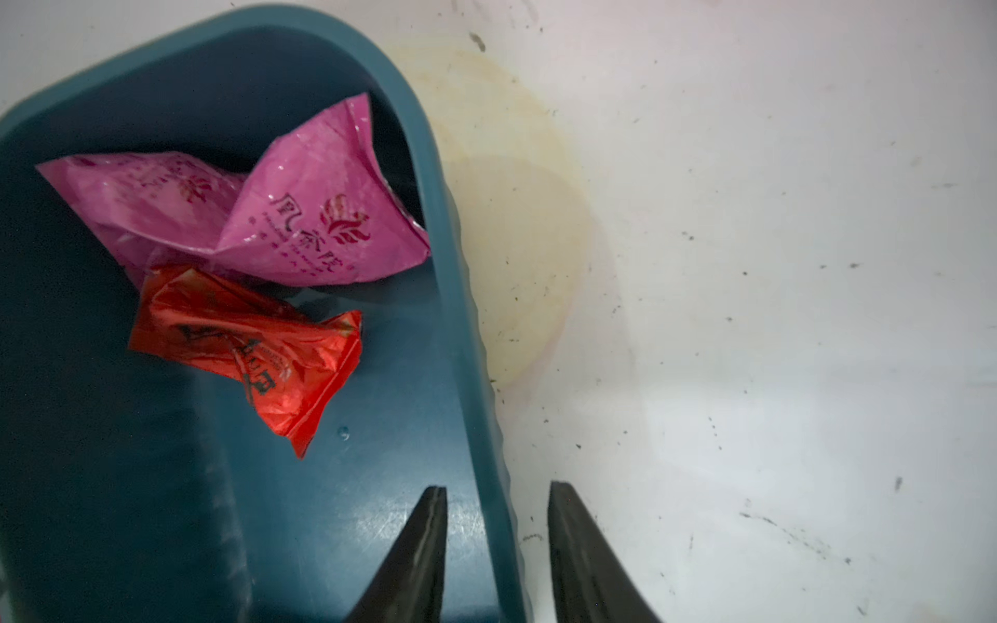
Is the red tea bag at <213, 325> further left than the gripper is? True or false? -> true
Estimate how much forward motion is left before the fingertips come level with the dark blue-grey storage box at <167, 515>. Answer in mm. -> 35 mm ahead.
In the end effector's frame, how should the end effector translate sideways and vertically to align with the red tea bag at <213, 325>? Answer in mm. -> The sideways and vertical offset from the gripper's axis to the red tea bag at <213, 325> is 109 mm left and 22 mm up.
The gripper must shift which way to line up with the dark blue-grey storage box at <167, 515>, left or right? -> The answer is left.
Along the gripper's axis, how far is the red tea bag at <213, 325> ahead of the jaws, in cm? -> Estimated 5.4 cm.
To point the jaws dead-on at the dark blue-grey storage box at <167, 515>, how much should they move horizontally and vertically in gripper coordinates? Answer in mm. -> Move the gripper 145 mm left and 58 mm down.
